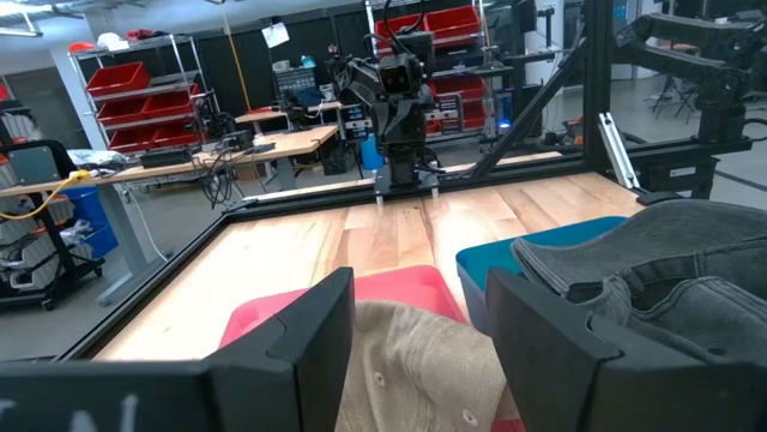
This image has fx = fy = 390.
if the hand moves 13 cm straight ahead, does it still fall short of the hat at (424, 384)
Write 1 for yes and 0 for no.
0
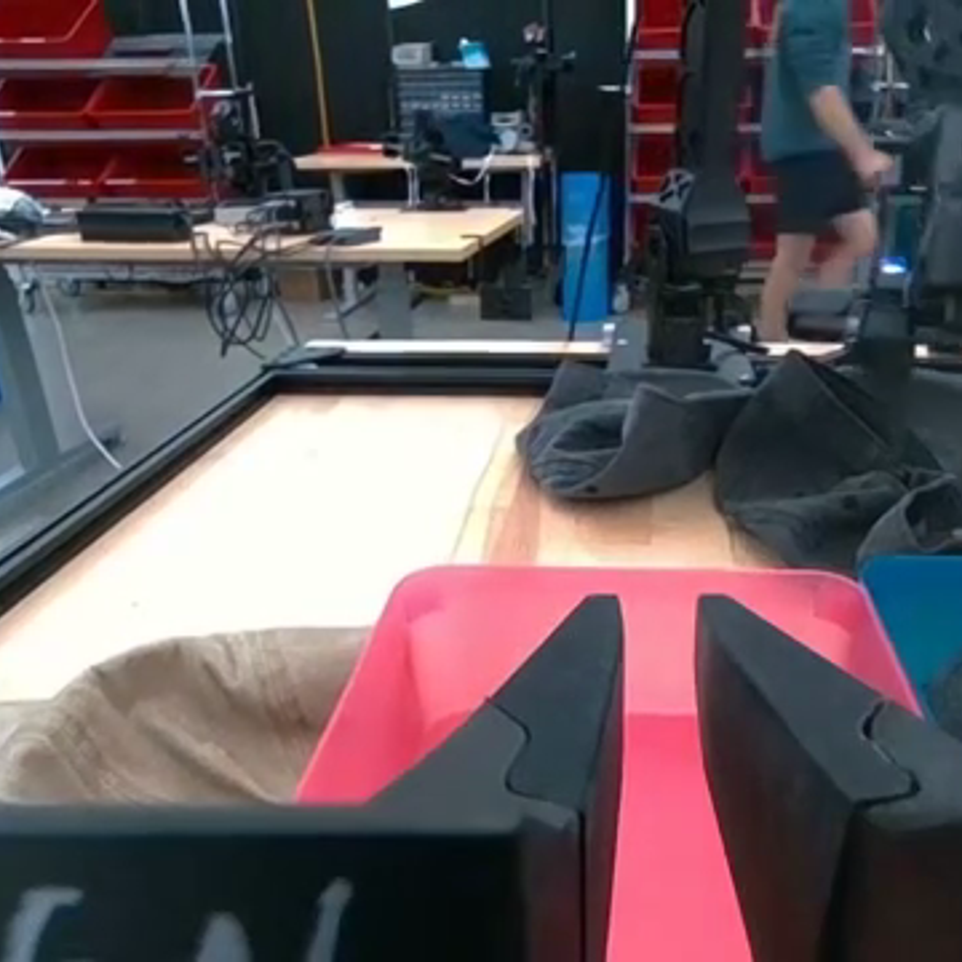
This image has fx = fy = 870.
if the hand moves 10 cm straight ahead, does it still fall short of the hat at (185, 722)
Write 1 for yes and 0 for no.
1
